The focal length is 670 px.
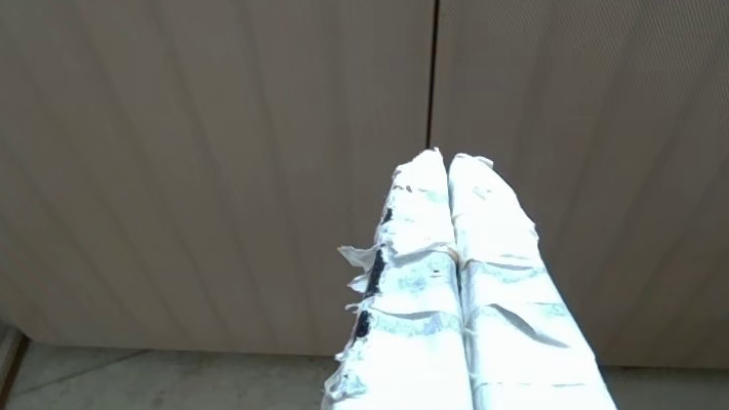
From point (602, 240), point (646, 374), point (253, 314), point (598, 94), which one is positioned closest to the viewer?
point (598, 94)

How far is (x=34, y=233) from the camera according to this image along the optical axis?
0.54 metres

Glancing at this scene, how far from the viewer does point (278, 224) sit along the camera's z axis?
0.51m

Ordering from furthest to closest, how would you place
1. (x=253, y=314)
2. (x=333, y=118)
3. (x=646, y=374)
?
1. (x=646, y=374)
2. (x=253, y=314)
3. (x=333, y=118)

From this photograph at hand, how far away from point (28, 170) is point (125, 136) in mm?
92

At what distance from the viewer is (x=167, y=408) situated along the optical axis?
2.486 feet

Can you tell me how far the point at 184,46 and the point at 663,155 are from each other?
11.68 inches

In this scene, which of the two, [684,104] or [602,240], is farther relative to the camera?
[602,240]

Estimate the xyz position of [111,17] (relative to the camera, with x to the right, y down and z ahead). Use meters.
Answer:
(-0.131, -0.097, 0.353)

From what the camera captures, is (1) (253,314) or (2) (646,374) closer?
(1) (253,314)

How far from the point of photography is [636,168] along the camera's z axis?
0.43 metres

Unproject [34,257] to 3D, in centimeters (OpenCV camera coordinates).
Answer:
(-28.1, 4.5, 57.8)

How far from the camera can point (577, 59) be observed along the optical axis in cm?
35.5

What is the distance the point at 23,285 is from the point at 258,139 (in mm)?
339

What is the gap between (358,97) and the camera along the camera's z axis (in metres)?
0.39

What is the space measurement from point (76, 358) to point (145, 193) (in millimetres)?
410

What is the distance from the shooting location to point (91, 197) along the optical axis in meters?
0.49

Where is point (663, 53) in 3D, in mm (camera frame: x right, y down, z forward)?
(159, -80, 347)

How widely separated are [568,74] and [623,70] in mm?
30

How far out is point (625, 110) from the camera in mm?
384

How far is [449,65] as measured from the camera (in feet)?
1.19

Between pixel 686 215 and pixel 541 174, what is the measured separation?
4.82 inches

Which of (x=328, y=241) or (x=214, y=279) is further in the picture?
(x=214, y=279)
